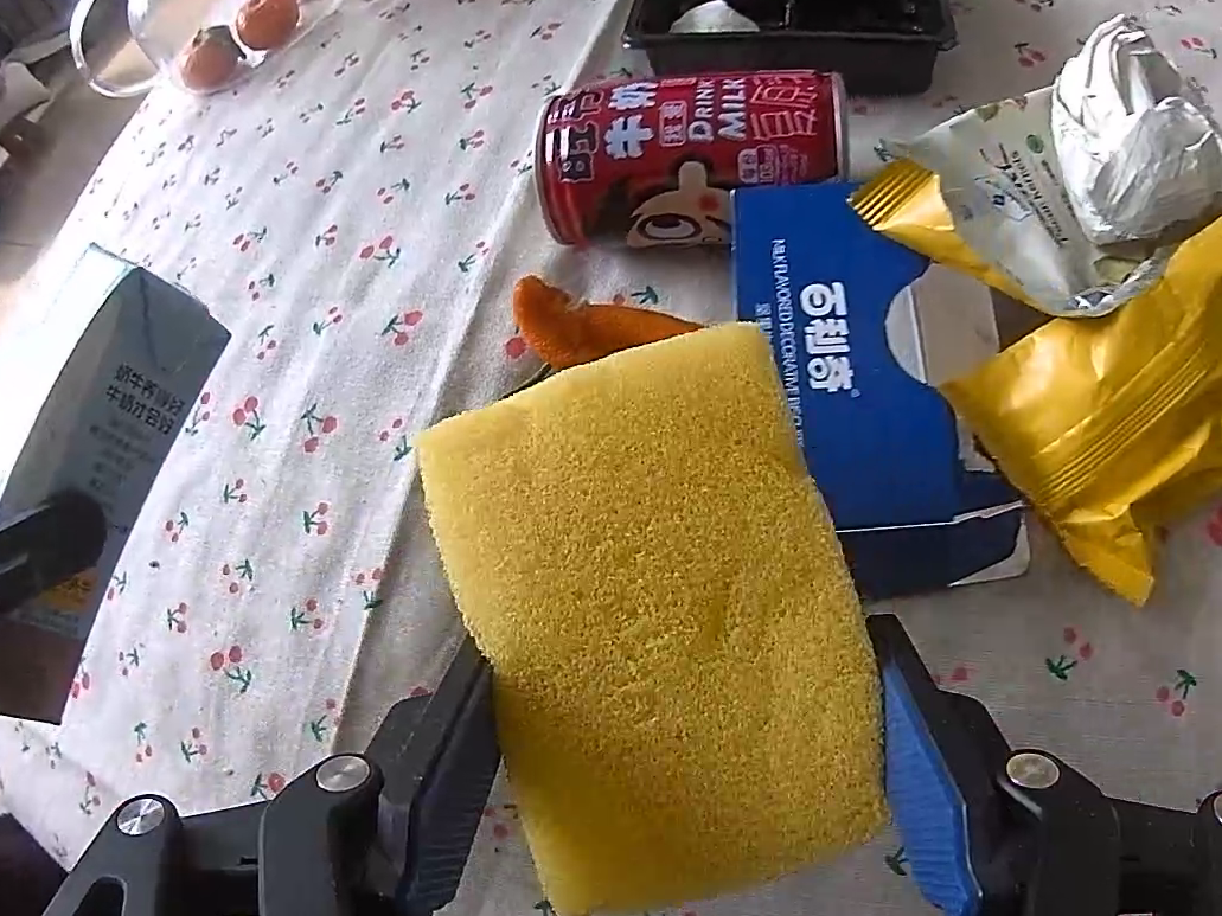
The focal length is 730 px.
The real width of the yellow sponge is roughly 5.5 cm.
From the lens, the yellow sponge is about 10.7 cm away.
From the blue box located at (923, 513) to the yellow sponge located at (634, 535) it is 7.8 cm.
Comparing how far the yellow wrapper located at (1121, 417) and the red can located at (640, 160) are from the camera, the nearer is the yellow wrapper.
